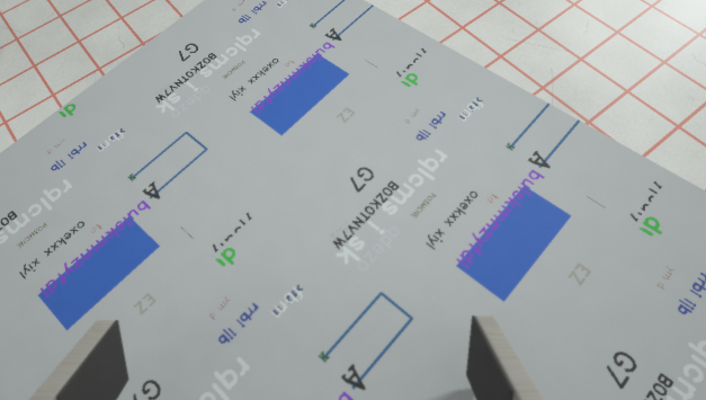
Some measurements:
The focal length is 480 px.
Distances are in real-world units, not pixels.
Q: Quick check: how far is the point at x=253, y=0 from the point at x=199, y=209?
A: 10.4 cm
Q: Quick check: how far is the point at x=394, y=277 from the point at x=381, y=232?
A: 1.6 cm
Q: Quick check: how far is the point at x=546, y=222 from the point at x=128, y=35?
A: 18.6 cm
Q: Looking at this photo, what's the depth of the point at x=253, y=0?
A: 21.6 cm
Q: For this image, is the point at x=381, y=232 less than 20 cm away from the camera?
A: Yes
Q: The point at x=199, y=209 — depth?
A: 16.8 cm
